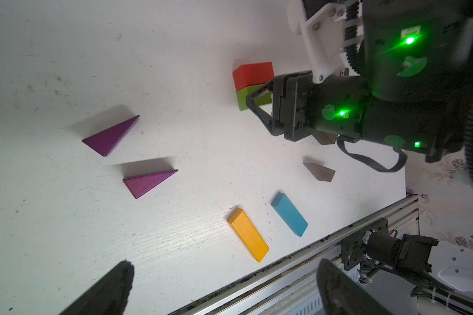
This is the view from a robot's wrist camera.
is the green brick at (245,90) left of the jaws nope
In its own camera frame, must the tool tip rise or drop to point straight at the green brick at (245,90)? It's up.
Determine the axial distance between the fingertips and the green brick at (245,90). I need it in millimeters. 239 millimeters.
